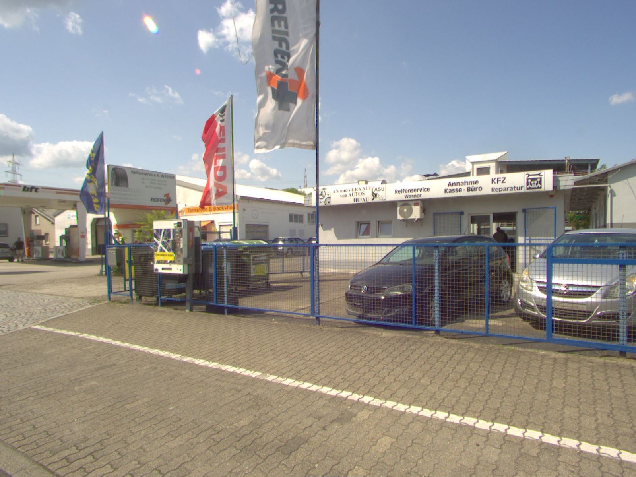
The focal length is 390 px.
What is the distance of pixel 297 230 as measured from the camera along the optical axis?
1439 inches

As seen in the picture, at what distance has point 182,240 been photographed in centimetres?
764

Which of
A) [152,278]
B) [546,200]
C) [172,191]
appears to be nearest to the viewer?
[152,278]

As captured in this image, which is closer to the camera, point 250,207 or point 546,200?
point 546,200

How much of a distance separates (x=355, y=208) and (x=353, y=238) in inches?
48.0

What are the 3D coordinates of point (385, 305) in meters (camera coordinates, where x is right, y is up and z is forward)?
(0.98, -0.94, 5.59)

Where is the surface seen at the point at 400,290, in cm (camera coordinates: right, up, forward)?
(129, -78, 606)

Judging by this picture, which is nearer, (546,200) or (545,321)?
(545,321)

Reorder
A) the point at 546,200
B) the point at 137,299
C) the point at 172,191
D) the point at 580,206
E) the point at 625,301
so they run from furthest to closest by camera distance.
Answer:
the point at 580,206 → the point at 546,200 → the point at 172,191 → the point at 137,299 → the point at 625,301

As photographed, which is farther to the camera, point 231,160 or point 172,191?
point 231,160

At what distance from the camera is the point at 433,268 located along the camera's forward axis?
17.9ft

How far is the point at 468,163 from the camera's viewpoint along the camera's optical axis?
76.4 m

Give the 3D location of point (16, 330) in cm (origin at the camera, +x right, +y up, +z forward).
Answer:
(-506, -149, 670)

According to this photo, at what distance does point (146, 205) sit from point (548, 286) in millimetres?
9391

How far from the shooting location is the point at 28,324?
23.3ft

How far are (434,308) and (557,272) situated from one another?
2.14 m

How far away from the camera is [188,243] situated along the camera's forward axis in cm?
767

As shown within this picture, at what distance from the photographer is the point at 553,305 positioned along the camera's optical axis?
4.46 meters

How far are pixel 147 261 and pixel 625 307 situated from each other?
8.78 meters

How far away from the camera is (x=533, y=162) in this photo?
68.7 m

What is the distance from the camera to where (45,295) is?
10730 millimetres

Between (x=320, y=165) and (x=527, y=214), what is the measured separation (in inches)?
377

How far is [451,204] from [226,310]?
388 inches
